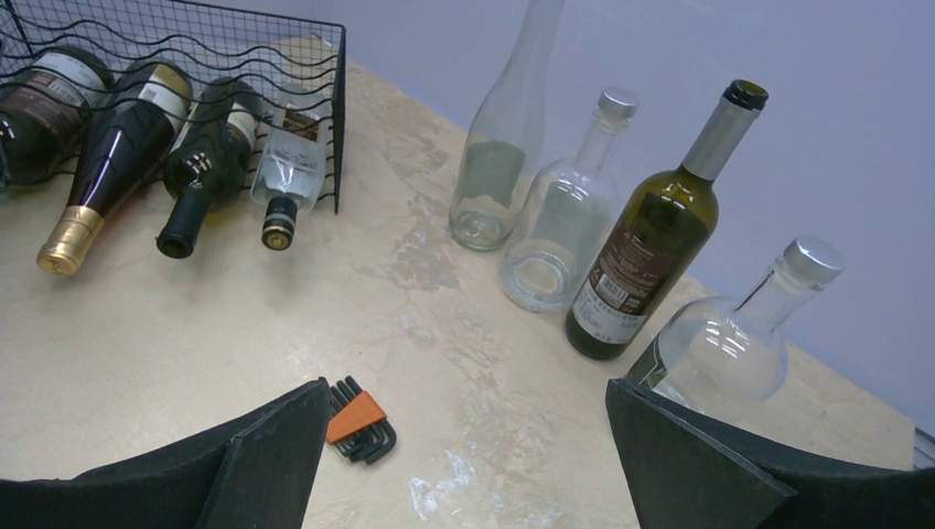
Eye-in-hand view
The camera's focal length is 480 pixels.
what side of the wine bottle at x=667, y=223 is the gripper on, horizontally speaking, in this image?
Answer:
left
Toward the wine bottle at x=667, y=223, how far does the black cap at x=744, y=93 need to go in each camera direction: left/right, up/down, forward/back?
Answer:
left by 30 millimetres; down by 83 millimetres; forward by 60 millimetres
